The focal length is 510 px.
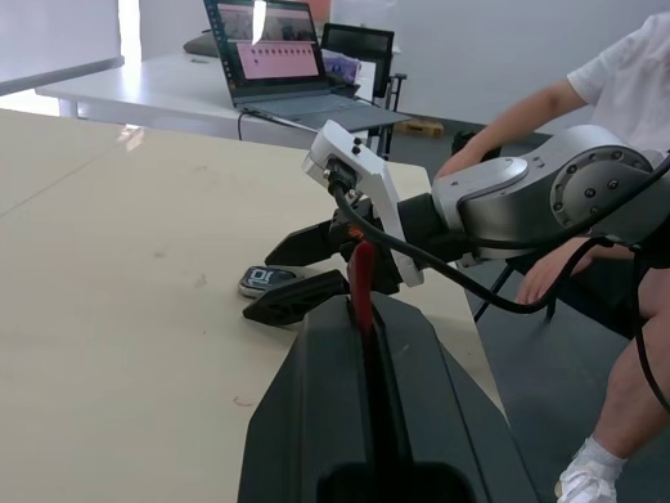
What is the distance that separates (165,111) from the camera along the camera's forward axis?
97.0 centimetres

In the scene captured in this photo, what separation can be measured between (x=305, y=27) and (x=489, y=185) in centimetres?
106.8

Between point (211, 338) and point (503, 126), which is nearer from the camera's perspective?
point (211, 338)

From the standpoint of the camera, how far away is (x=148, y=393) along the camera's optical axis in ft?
0.870

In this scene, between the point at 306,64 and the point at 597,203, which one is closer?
the point at 597,203

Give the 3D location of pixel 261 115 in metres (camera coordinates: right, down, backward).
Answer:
(-0.145, -0.267, -1.002)

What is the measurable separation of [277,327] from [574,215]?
0.195 meters

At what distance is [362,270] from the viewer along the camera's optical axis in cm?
8.7

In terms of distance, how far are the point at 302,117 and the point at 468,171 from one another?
0.724 metres

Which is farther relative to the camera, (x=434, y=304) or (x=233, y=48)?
(x=233, y=48)

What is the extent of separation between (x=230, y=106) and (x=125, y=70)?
384 millimetres

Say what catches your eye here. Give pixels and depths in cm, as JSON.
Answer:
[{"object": "dark red strap", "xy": [360, 292], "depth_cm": 8.4}, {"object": "seated person", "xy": [630, 122], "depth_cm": 98.9}]

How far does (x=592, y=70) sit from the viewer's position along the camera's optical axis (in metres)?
1.023

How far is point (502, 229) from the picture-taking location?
1.026 ft

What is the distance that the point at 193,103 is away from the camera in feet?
3.384

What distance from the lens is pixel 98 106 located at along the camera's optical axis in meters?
0.974

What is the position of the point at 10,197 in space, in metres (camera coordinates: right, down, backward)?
(-0.296, -0.049, -0.452)

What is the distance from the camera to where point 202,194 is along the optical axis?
521 millimetres
